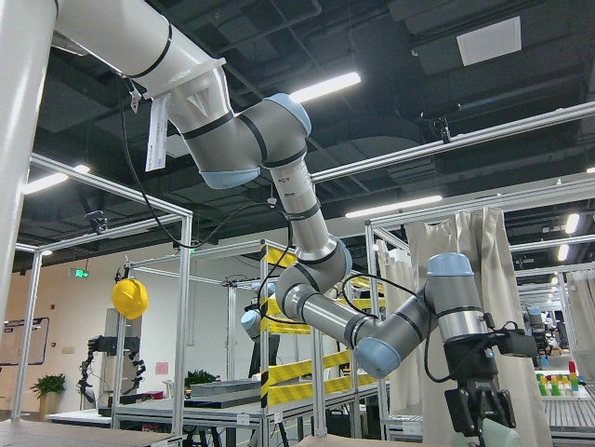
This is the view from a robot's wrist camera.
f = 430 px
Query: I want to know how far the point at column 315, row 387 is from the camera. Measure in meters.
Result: ~1.437 meters
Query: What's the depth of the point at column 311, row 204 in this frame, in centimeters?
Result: ~102.2 centimeters
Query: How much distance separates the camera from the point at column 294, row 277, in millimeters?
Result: ~1076 millimeters
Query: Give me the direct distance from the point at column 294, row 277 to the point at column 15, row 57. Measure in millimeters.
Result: ~738 millimeters
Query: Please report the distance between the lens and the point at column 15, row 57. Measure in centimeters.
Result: ~49.8 centimeters
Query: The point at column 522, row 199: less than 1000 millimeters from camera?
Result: no
